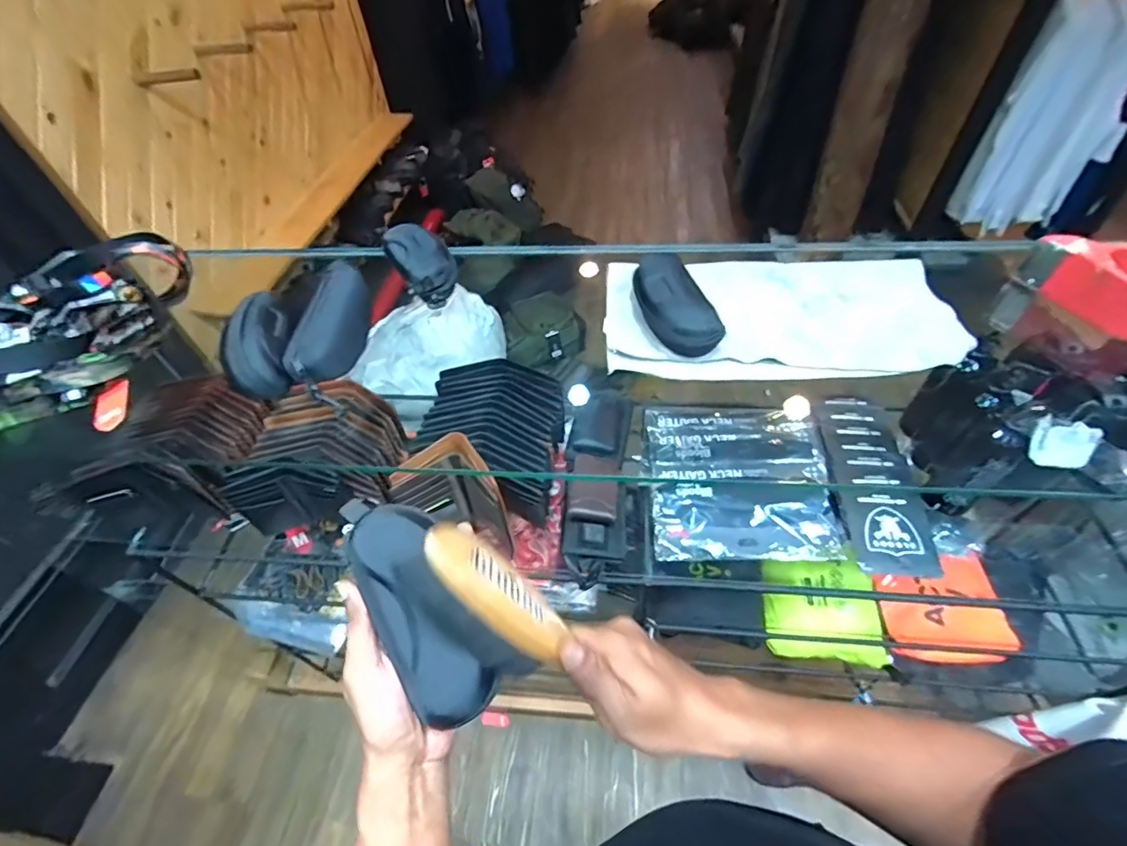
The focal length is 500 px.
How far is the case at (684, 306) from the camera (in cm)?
56.6
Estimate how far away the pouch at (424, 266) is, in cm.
66.2
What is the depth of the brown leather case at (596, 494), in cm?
76.0
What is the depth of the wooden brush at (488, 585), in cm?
32.4
